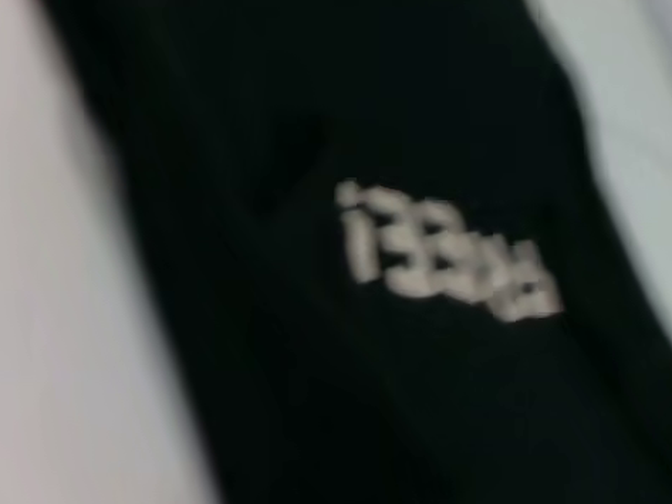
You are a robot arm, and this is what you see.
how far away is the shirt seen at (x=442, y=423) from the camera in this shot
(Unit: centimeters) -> 34.6
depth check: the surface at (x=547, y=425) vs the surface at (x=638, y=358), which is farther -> surface at (x=638, y=358)
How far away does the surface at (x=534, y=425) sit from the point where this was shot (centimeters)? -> 40.1
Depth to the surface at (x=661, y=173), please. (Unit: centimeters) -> 79.0
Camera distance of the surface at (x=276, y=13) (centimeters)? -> 40.2
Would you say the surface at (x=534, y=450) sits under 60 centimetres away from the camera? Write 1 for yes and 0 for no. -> 1
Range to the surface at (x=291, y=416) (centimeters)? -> 27.3
